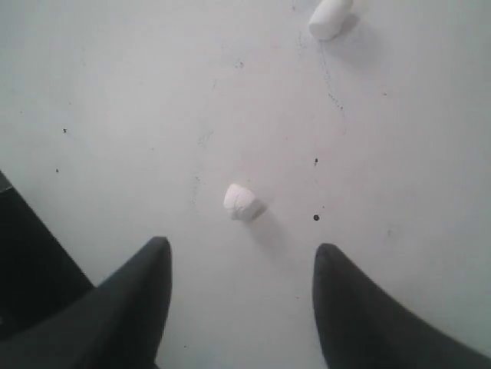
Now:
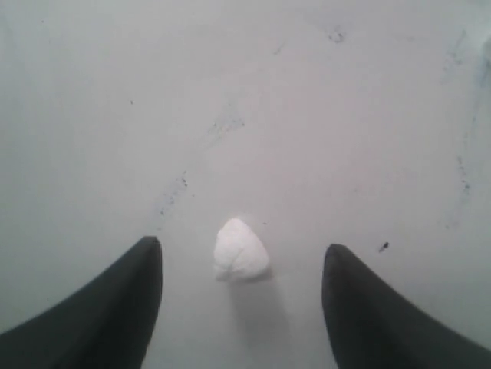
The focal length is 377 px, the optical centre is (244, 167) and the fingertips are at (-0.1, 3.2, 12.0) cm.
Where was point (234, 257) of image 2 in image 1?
[235, 201]
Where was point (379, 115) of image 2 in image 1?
[279, 94]
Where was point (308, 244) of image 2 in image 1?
[274, 178]
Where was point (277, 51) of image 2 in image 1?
[213, 86]
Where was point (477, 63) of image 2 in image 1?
[313, 42]
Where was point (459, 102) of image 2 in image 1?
[315, 67]
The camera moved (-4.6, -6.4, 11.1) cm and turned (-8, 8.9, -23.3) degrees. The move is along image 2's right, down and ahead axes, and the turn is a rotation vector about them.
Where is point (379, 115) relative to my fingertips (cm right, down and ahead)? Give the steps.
In image 1: (279, 94)
Lens distortion: small
Corrected for the turn = (279, 94) rotated by (8, -8.9, 23.3) degrees = (260, 49)
Shift in x = 260 − 379 = -119 px
Pixels from centre = 260 − 244 = 16 px
Depth = (focal length × move right − pixels from centre × move ahead) / shift = (377 × (-4.6) − 16 × 11.1) / (-119) = (-1734.2 − 177.6) / (-119) = -1911.8 / (-119) = 16.1 cm
Right of the camera = (x − centre x) × depth / focal length = (379 − 244) × 16.1 / 377 = 5.8 cm
Down from the camera = (y − centre y) × depth / focal length = (115 − 167) × 16.1 / 377 = -2.2 cm
Offset = (right, down, depth) − fingertips = (5.8, -2.2, 16.1) − (-0.1, 3.2, 12.0) = (5.9, -5.4, 4.1) cm
Between the fingers? no
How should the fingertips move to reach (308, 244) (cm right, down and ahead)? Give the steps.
In image 1: (274, 178)
Lens distortion: small
Corrected for the turn = (274, 178) rotated by (8, -8.9, 23.3) degrees = (221, 126)
Shift in y = 126 − 244 = -118 px
Pixels from centre = 126 − 167 = -41 px
Depth = (focal length × move down − pixels from centre × move ahead) / shift = (377 × (-6.4) − (-41) × 11.1) / (-118) = (-2412.8 − (-455.1)) / (-118) = -1957.7 / (-118) = 16.6 cm
Right of the camera = (x − centre x) × depth / focal length = (308 − 244) × 16.6 / 377 = 2.8 cm
Down from the camera = (y − centre y) × depth / focal length = (244 − 167) × 16.6 / 377 = 3.4 cm
Offset = (right, down, depth) − fingertips = (2.8, 3.4, 16.6) − (-0.1, 3.2, 12.0) = (2.9, 0.2, 4.6) cm
Between the fingers? no
